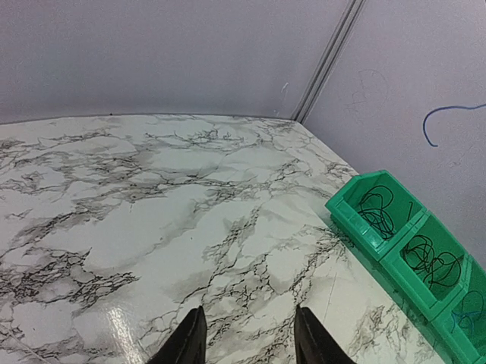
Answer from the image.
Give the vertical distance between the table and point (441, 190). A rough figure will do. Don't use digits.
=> Ten centimetres
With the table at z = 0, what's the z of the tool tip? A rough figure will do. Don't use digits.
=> Thirteen centimetres
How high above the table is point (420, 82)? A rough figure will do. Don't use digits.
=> Twenty-eight centimetres
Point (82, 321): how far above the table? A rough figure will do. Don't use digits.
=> Zero centimetres
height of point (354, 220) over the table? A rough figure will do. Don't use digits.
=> Four centimetres
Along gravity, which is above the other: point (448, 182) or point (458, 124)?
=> Point (458, 124)
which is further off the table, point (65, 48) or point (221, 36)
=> Point (221, 36)
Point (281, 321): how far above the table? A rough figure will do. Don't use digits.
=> Zero centimetres
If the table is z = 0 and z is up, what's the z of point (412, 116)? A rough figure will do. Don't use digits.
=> Nineteen centimetres
